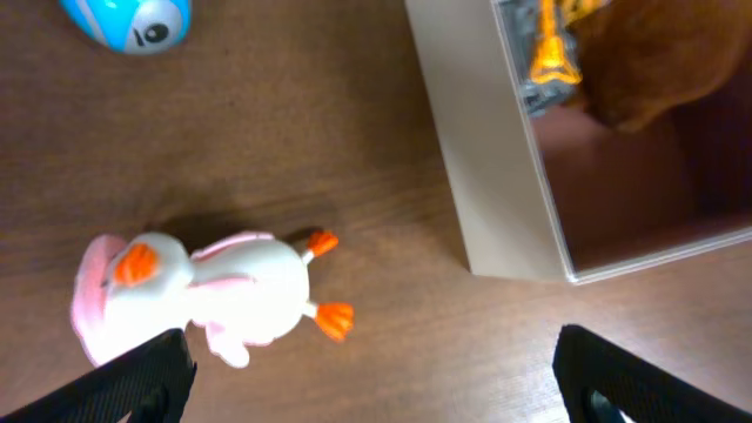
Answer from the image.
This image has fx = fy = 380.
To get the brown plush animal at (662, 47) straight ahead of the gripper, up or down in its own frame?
up
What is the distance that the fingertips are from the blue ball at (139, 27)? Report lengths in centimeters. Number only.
19.4
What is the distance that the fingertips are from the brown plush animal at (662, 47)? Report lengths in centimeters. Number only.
23.6
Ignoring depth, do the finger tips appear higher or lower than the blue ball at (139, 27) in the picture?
lower
